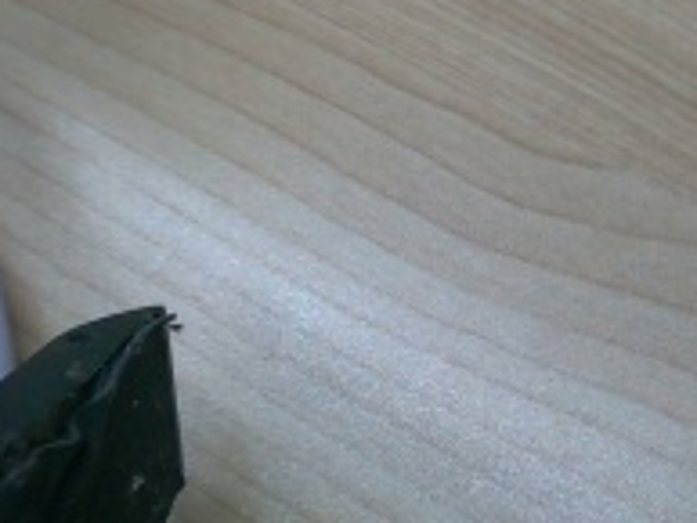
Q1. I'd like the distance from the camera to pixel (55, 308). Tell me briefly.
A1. Roughly 122 millimetres from the viewpoint.

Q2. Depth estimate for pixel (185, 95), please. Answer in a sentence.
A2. That's 136 millimetres.

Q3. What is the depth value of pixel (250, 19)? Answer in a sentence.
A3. It's about 142 millimetres away.

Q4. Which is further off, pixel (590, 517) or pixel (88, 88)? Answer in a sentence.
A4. It's pixel (88, 88).

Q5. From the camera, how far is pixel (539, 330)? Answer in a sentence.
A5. The camera is 108 millimetres from pixel (539, 330).

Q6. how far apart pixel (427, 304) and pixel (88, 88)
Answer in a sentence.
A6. I get 71 millimetres.

